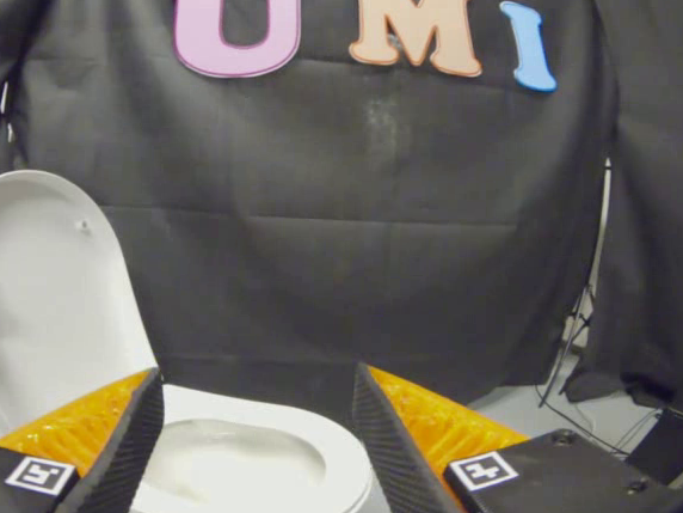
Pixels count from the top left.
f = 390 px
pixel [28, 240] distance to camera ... 37.8 cm
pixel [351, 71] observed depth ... 72.1 cm
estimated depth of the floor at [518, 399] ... 110.9 cm
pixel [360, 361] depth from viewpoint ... 88.9 cm
